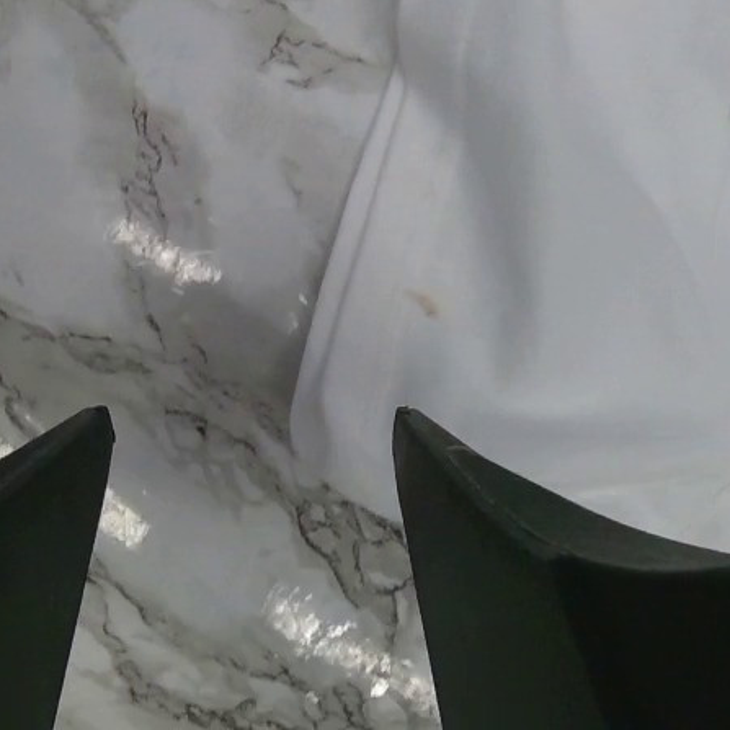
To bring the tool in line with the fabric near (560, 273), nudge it right.
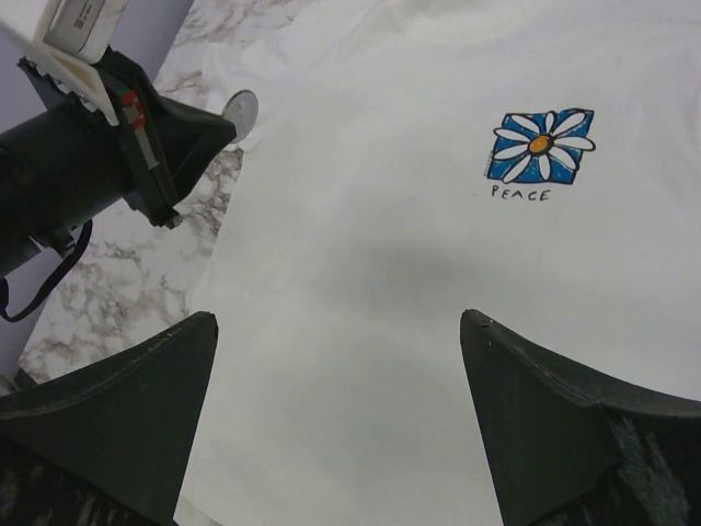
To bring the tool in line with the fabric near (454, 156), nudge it right.
